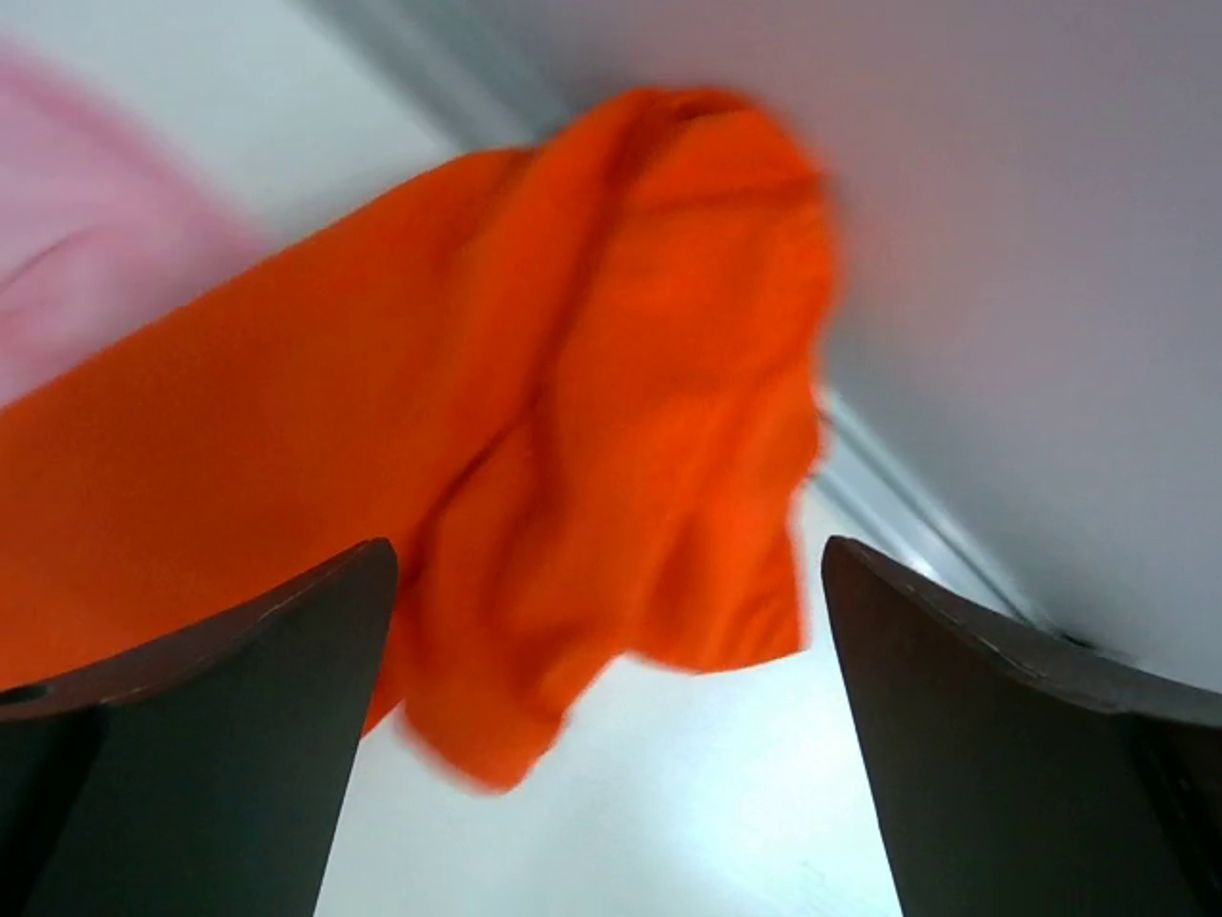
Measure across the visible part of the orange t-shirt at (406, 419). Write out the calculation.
Actual size: about 19.0 cm
Endpoints: (317, 234), (557, 734)
Apparent size = sqrt((557 - 317)^2 + (734 - 234)^2) = 555 px
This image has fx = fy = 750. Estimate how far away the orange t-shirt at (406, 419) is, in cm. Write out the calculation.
Distance from the camera = focal length * actual size / apparent size = 750 * 19.0 / 555 = 25.7 cm
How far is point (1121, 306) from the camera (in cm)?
22.8
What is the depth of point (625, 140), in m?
0.281
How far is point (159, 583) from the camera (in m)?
0.234
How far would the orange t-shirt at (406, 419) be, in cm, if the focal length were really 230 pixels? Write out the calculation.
Distance from the camera = focal length * actual size / apparent size = 230 * 19.0 / 555 = 7.9 cm
